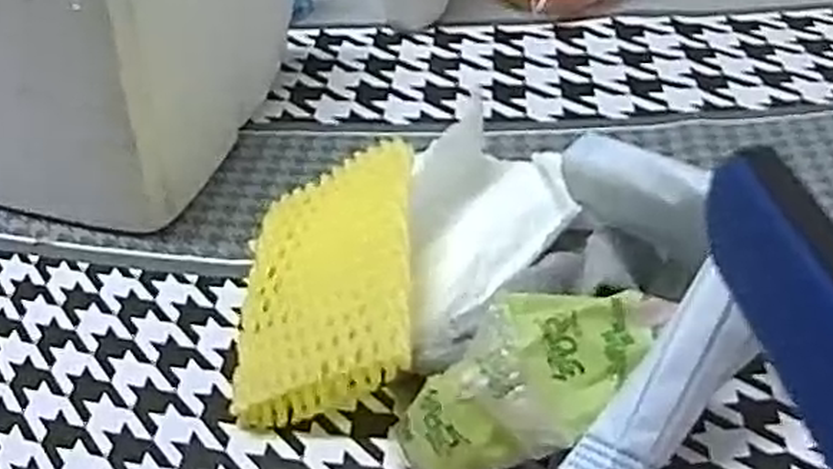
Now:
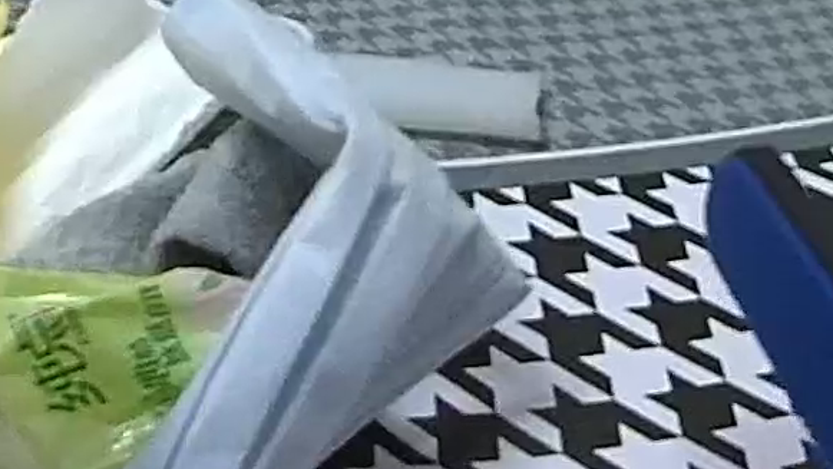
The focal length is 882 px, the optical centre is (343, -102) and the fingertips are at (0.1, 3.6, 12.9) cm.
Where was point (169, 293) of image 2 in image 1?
[625, 304]
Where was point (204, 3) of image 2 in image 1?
[602, 144]
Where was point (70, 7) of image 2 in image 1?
[445, 155]
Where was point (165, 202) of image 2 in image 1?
[572, 270]
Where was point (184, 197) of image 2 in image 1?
[588, 265]
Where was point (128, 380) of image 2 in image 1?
[600, 356]
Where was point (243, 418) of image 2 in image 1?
[691, 357]
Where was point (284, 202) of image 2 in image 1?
[644, 269]
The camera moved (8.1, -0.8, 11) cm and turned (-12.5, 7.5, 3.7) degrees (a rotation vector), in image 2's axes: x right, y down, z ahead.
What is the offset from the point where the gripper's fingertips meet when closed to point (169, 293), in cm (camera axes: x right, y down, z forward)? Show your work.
Match in image 1: (625, 304)
Lens distortion: too large to triangulate
Depth by eye: about 13.3 cm
Right of the camera: about -2.9 cm
Down from the camera: about 6.5 cm
From the fingertips = (right, down, depth) - fingertips = (-2.9, 6.5, 13.3) - (0.1, 3.6, 12.9) = (-3.0, 2.9, 0.4) cm
Is that point where the fingertips would close? no
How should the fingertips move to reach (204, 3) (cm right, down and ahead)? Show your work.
Match in image 1: (602, 144)
Lens distortion: too large to triangulate
Depth by eye: about 18.9 cm
Right of the camera = (x - centre x) * depth / focal length = (204 - 343) * 18.9 / 882 = -3.0 cm
Down from the camera = (y - centre y) * depth / focal length = (3 - (-102)) * 18.9 / 882 = 2.2 cm
From the fingertips = (right, down, depth) - fingertips = (-3.0, 2.2, 18.9) - (0.1, 3.6, 12.9) = (-3.1, -1.4, 6.0) cm
Is that point where the fingertips would close? no
